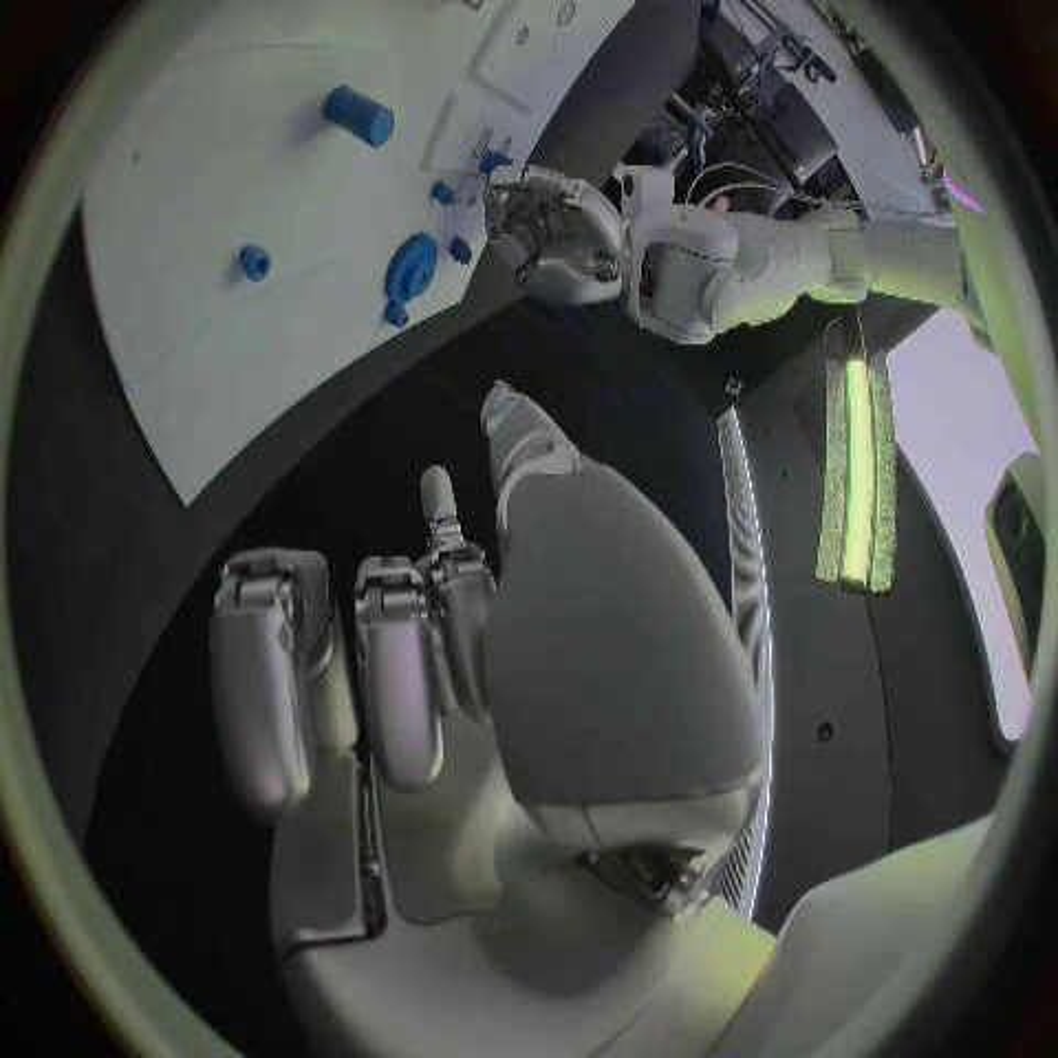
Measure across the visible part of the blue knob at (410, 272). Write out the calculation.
Actual size: about 7.4 cm
Edge pixels: (388, 317), (428, 236)
Size in pixels = sqrt((428 - 388)^2 + (317 - 236)^2) = 90 px
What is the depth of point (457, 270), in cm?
31.0
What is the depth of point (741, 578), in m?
1.391
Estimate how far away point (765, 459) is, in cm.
168.4
